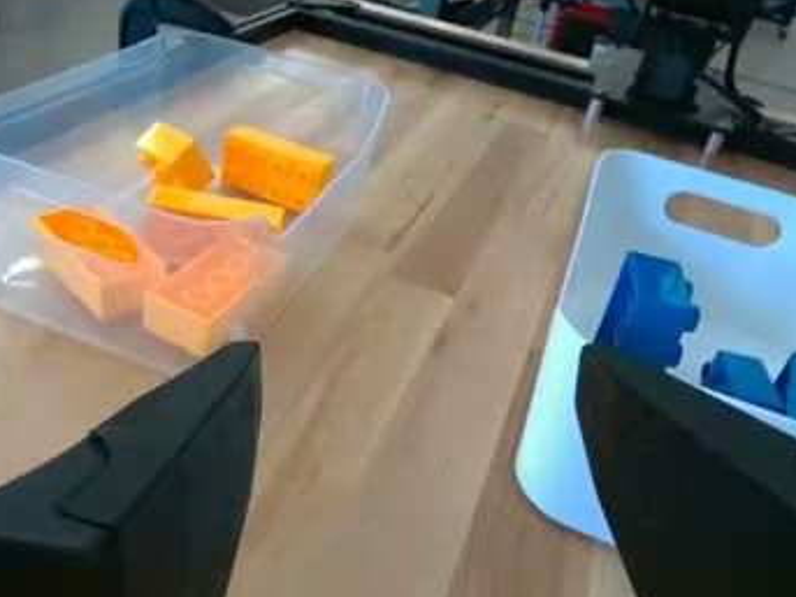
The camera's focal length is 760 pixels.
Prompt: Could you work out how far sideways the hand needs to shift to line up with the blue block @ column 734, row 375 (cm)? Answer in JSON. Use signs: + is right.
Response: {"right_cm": 14.0}

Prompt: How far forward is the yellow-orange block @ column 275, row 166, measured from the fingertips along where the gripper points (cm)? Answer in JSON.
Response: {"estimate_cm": 32.1}

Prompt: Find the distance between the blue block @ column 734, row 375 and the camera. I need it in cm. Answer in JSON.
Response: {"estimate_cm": 30.5}

